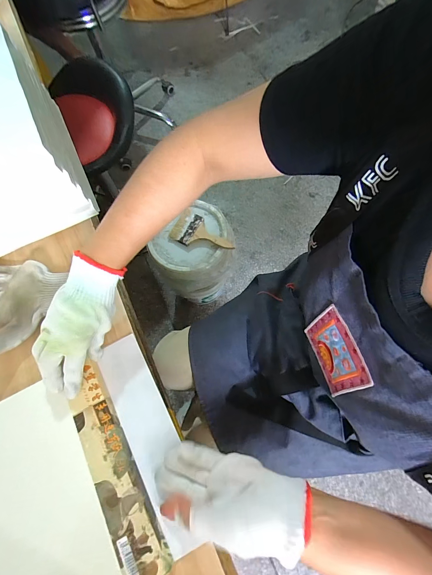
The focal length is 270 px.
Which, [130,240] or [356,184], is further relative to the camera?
[130,240]

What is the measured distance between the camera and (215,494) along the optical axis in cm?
29.0

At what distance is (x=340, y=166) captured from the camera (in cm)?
25.1

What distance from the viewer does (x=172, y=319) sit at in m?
1.199

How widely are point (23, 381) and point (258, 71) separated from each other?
1939mm

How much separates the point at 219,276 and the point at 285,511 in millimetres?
679

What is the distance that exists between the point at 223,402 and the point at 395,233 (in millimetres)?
436

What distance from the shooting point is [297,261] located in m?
0.580

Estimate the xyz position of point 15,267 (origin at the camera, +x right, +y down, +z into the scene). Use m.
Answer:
(-0.314, -0.031, 0.428)

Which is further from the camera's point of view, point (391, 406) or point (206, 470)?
point (206, 470)

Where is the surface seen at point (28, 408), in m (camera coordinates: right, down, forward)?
(-0.245, 0.159, 0.358)

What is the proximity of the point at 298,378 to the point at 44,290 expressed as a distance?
16.34 inches

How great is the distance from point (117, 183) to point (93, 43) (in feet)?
1.854

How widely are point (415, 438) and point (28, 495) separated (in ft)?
1.388

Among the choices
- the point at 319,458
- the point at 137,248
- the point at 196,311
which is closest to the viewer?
the point at 137,248

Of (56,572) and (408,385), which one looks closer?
(408,385)

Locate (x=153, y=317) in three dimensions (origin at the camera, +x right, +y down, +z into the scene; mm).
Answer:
(-280, 137, 1228)

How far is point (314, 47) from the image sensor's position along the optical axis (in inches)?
63.76

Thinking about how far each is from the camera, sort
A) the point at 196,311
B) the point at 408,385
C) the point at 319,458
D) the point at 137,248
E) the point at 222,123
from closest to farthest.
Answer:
the point at 408,385 < the point at 222,123 < the point at 137,248 < the point at 319,458 < the point at 196,311

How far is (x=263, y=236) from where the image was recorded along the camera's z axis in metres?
1.327

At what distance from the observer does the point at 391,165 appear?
206mm

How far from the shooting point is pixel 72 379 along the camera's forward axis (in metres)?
0.338

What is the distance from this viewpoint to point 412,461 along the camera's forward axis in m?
0.227
